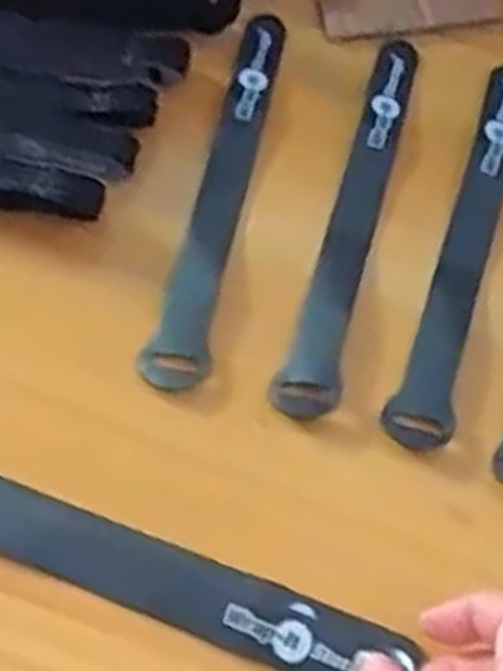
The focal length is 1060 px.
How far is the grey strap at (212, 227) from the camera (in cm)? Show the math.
Edges: (284, 26), (164, 391)
Actual size ~ 17.0 cm
Size in pixels = sqrt((284 - 164)**2 + (391 - 26)**2) = 384 px
Distance = focal length * actual size / size in pixels = 1060 * 17.0 / 384 = 46.9 cm
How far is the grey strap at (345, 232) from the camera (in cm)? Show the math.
Edges: (415, 49), (296, 419)
Actual size ~ 17.0 cm
Size in pixels = sqrt((415 - 296)**2 + (419 - 49)**2) = 389 px
Distance = focal length * actual size / size in pixels = 1060 * 17.0 / 389 = 46.3 cm
